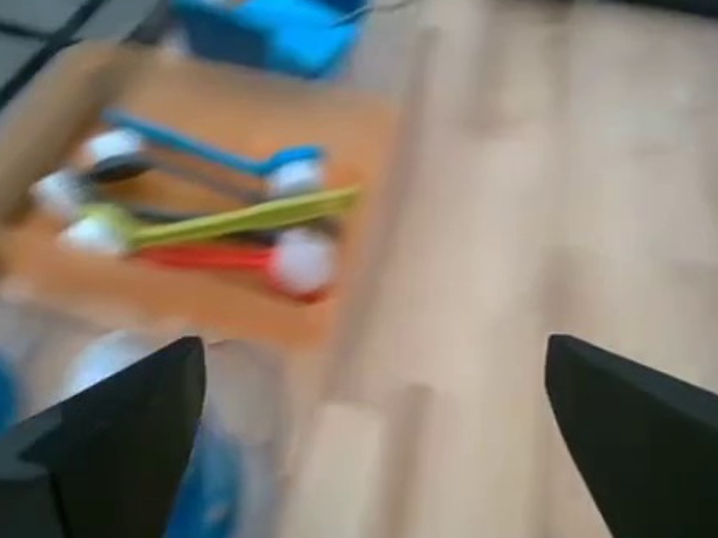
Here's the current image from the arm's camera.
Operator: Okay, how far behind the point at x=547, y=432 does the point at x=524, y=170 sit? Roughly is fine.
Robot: 13 cm
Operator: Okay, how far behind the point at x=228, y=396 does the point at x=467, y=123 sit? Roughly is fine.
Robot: 16 cm
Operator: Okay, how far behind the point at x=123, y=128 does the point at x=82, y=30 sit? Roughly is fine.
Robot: 145 cm
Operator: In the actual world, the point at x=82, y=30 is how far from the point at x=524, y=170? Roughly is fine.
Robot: 198 cm
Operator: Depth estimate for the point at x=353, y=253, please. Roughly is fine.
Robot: 40 cm
